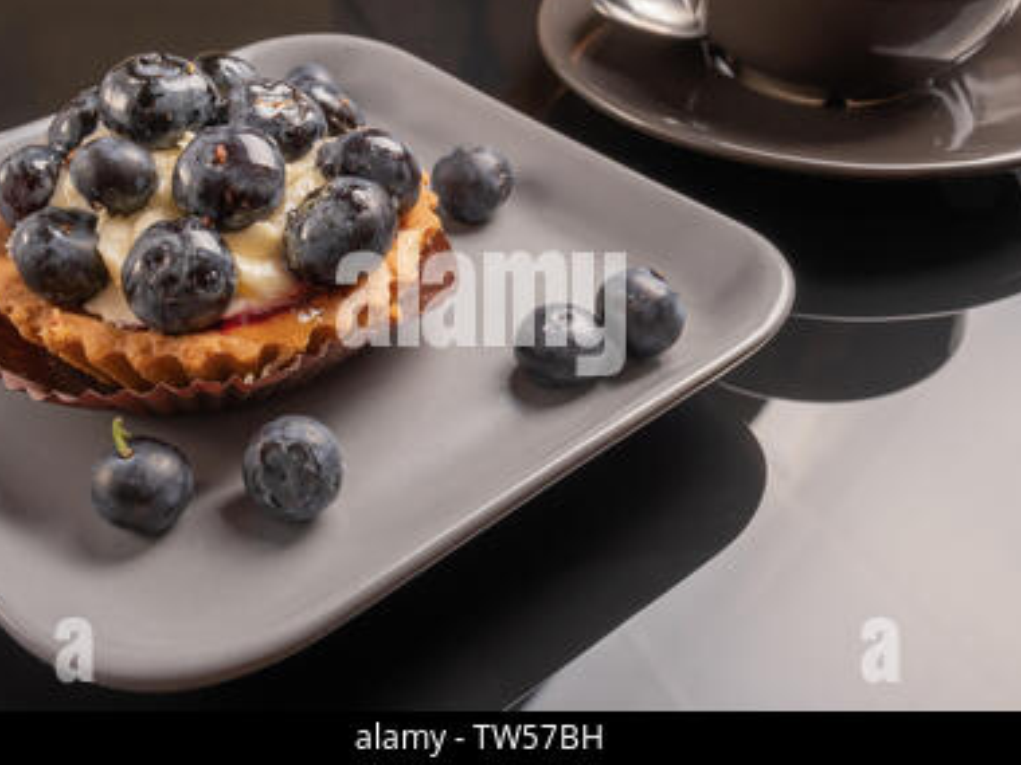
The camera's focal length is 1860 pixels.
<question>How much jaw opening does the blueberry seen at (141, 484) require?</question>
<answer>My estimate is 13 mm.</answer>
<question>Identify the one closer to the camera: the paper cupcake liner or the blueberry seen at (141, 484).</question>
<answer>The blueberry is closer.</answer>
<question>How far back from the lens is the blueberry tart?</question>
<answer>The blueberry tart sits about 266 mm away.</answer>
